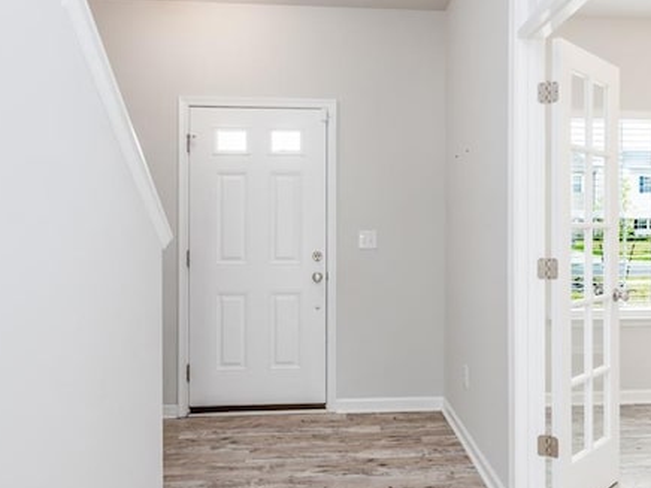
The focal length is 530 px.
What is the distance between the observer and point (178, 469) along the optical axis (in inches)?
112

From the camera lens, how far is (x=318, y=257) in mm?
3651

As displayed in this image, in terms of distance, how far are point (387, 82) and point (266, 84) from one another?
2.72 feet

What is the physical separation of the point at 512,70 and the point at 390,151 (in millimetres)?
1518

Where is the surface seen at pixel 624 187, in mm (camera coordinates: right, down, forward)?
(2149, -406, 3609)

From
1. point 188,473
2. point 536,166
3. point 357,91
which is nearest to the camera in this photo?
point 536,166

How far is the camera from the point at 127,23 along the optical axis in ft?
11.8

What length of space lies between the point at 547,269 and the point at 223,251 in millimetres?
2220

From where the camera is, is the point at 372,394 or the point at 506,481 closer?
the point at 506,481

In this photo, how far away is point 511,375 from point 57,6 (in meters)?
2.06

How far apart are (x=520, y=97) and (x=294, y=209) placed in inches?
73.5

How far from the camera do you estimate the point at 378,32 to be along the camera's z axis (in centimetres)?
357

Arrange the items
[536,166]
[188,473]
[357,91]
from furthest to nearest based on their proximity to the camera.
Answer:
[357,91], [188,473], [536,166]

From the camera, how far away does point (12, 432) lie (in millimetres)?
1319

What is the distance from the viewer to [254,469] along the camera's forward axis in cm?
281

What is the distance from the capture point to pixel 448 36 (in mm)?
3457

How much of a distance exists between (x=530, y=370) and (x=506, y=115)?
109 cm

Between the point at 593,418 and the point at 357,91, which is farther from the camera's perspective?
the point at 357,91

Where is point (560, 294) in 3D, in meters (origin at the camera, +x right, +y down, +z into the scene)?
(0.97, 0.21, 2.11)

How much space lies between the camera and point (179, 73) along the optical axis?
3607mm

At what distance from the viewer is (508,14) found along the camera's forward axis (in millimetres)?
2187

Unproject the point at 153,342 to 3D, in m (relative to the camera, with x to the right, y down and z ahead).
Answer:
(-0.68, 0.39, 2.21)

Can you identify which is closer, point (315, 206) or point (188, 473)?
point (188, 473)
